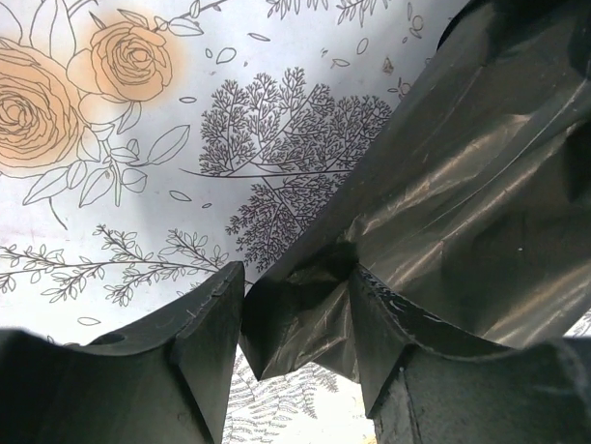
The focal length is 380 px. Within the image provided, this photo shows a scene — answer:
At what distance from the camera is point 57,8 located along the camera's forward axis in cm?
12.1

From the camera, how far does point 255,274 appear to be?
0.565ft

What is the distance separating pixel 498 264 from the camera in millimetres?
132

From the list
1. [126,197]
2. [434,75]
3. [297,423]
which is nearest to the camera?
[434,75]

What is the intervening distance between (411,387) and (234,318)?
73mm

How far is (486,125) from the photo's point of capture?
4.52 inches

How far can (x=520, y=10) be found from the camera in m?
0.116

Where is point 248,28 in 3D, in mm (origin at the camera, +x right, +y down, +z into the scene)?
(-18, -74, 144)

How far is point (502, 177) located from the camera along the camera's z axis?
0.400ft

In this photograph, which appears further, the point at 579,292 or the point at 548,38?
the point at 579,292

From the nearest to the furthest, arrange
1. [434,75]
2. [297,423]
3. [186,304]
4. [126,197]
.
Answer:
[186,304]
[434,75]
[126,197]
[297,423]

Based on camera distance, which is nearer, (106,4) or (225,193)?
(106,4)

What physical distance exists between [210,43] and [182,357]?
0.378ft

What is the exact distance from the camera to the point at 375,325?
100 millimetres

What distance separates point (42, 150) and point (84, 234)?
33 mm

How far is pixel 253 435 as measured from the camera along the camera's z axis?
19.7cm

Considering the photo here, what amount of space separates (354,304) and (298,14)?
11.4cm

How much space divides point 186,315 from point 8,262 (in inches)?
3.53

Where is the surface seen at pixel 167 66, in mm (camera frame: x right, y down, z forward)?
(-47, -57, 137)

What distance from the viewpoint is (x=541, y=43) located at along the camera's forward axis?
0.114 m

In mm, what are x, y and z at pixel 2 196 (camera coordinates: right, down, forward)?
(-101, -9, 130)

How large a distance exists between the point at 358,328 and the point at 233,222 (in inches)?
2.74

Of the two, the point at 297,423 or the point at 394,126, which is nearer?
the point at 394,126
